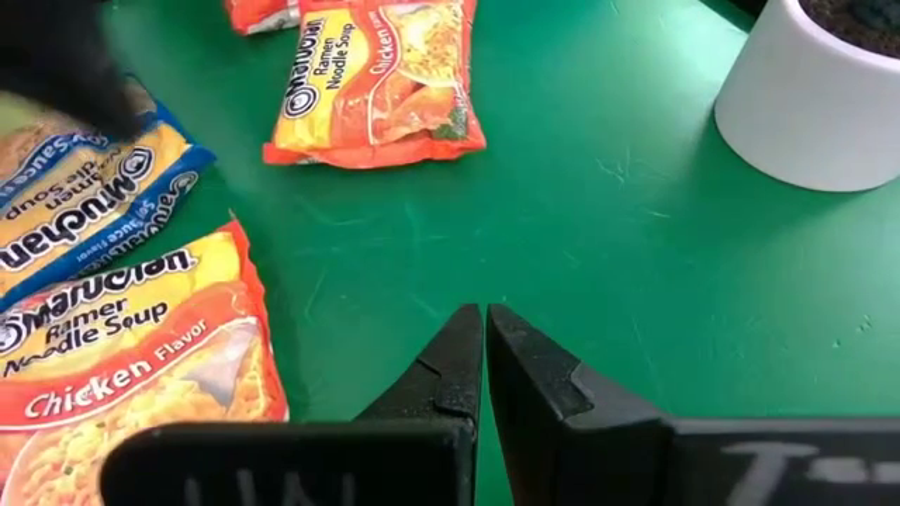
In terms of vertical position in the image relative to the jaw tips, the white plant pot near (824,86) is further up.
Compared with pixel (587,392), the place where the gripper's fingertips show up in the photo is higher.
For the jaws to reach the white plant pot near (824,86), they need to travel 6.1 inches right, 2.1 inches up and 4.6 inches forward.
